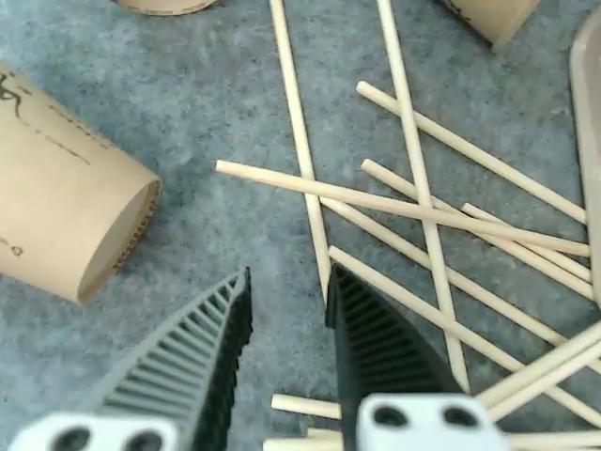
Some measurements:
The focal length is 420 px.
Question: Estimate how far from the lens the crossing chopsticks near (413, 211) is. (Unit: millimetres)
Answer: ~180 mm.

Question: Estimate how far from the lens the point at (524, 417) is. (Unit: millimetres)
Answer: ~174 mm.

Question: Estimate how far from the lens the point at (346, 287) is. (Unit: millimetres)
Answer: ~125 mm.

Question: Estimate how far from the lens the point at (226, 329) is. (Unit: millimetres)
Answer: ~105 mm.

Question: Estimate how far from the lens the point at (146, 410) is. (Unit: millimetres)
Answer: ~80 mm.

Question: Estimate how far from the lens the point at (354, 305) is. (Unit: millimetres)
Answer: ~117 mm.

